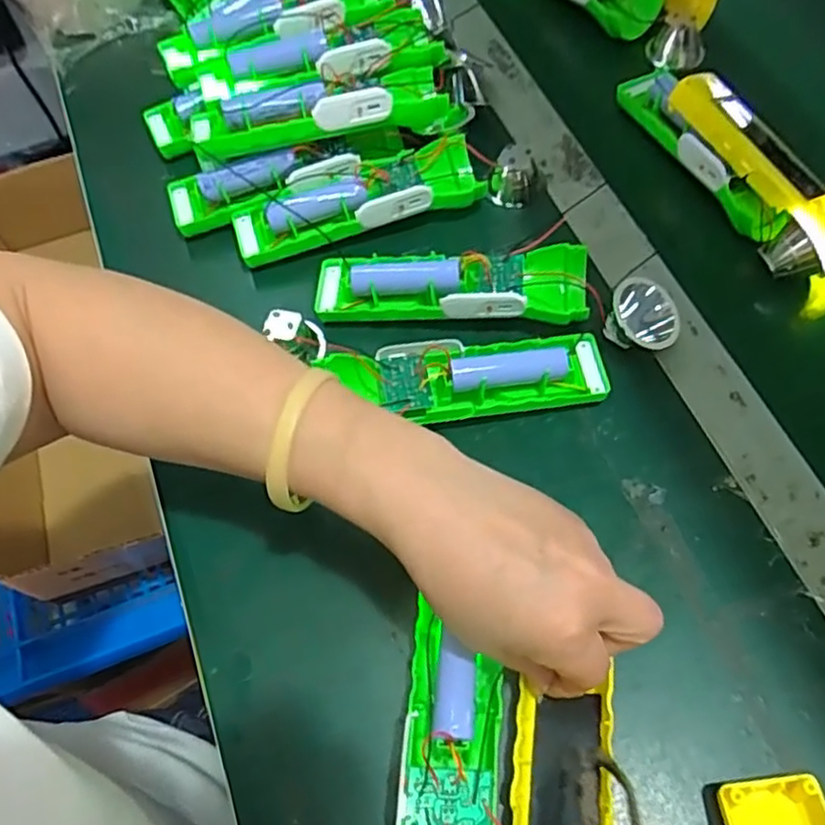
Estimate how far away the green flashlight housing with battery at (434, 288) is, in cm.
40.9
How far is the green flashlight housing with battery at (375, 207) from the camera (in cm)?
44.2
